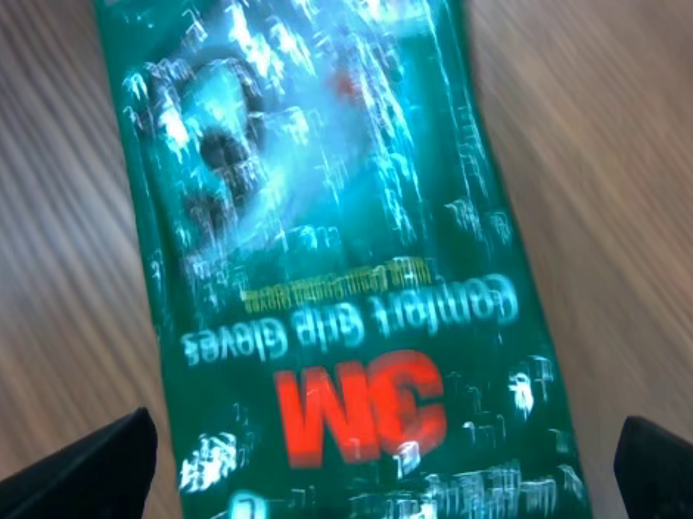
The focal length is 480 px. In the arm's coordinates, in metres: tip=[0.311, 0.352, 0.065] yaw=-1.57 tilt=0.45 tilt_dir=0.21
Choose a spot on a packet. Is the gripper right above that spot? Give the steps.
Packet: pixel (366, 388)
Spot straight below the gripper: (406, 372)
Offset right in the picture: about -0.013 m
Offset up in the picture: about -0.006 m
Picture right, in the arm's axes = (cos(yaw), sin(yaw)) = (cos(-1.57), sin(-1.57)) = (0.001, -1.000)
Picture up, in the arm's axes = (-sin(yaw), cos(yaw)) = (1.000, 0.001)
Move = offset right * picture right + offset up * picture up = -0.013 * (0.001, -1.000) + (-0.006) * (1.000, 0.001) = (-0.006, 0.013) m
New position = tip + move = (0.311, 0.352) + (-0.006, 0.013) = (0.305, 0.365) m
Length of the move = sqrt((-0.006)^2 + 0.013^2) = 0.014 m
Lined up (within 0.02 m)? 0.014 < 0.02, so yes
